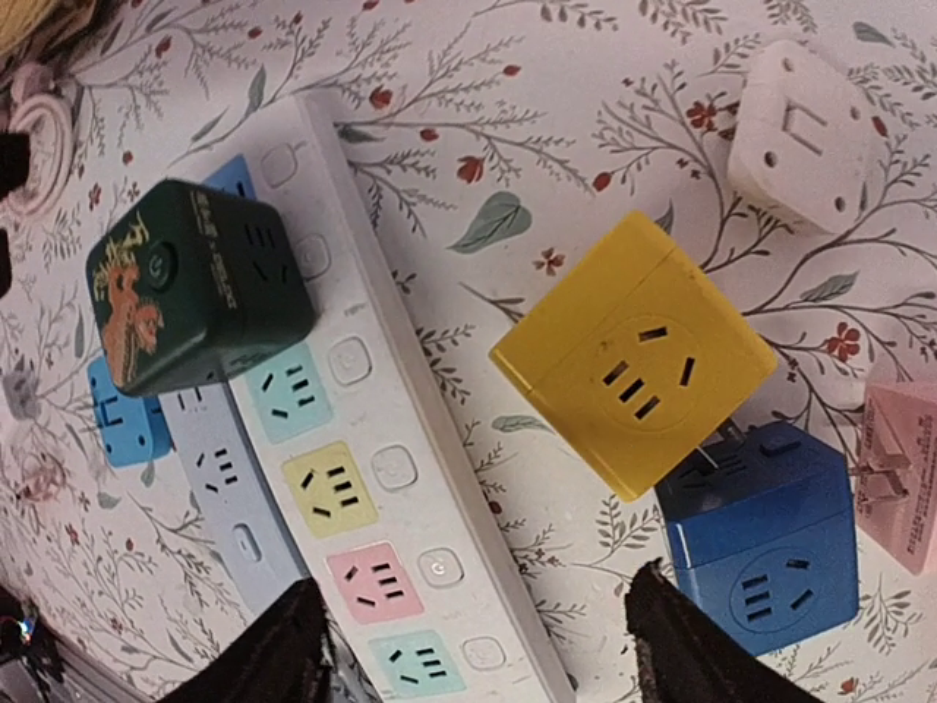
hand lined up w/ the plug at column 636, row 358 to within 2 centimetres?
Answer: no
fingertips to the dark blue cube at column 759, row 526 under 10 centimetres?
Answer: yes
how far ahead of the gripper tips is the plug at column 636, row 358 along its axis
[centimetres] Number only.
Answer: 5.0
